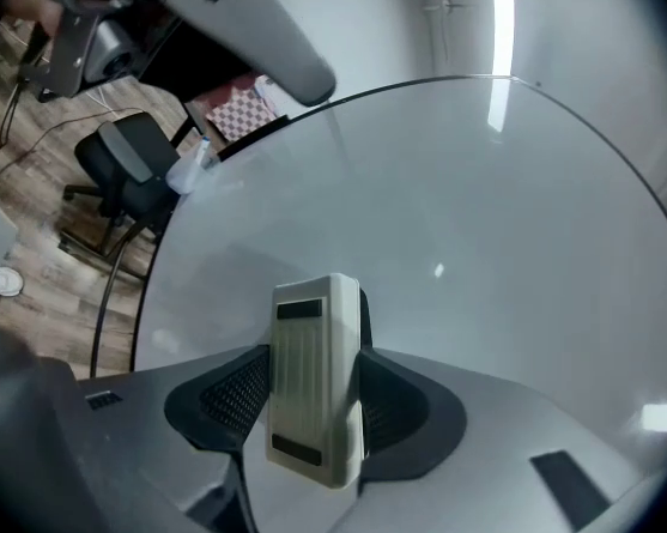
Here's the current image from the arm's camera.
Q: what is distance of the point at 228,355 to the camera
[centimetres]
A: 7.7 centimetres
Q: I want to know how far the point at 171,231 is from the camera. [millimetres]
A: 275 millimetres
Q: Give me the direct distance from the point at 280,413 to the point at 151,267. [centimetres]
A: 36.6 centimetres
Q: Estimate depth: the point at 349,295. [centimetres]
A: 9.9 centimetres
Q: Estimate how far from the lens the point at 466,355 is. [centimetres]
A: 9.1 centimetres
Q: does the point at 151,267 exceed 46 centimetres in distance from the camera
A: no
